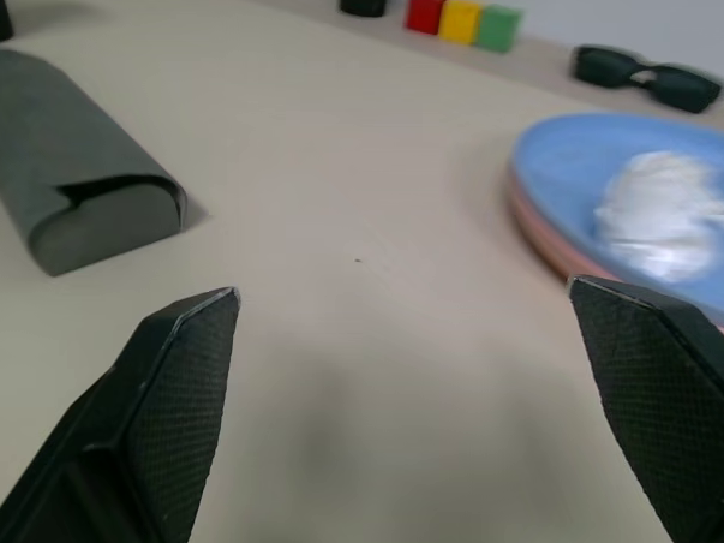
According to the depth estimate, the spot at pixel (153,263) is 19.9 centimeters from the camera.
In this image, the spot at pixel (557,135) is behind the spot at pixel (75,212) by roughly 11.0 centimeters.
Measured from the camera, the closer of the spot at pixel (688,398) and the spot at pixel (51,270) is the spot at pixel (688,398).
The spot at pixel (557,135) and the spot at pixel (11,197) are 28.7 centimeters apart.
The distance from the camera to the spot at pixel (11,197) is 18.9 centimeters.
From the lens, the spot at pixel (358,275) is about 20.5 centimeters away.
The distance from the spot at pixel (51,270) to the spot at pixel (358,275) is 12.3 centimeters.
